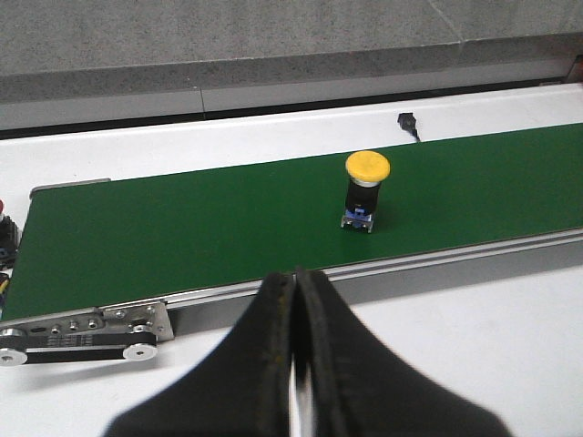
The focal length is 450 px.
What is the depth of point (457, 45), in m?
0.628
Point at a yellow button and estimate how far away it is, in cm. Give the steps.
Position in the image: (367, 166)
Endpoints: (346, 166), (389, 166)
Apparent size = 389 - 346 = 43 px
Real size ≈ 3.4 cm
Distance from the camera = focal length · real size / apparent size = 450 · 3.4 / 43 = 35.6 cm
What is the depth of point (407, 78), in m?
0.670
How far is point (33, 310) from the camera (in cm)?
36.1
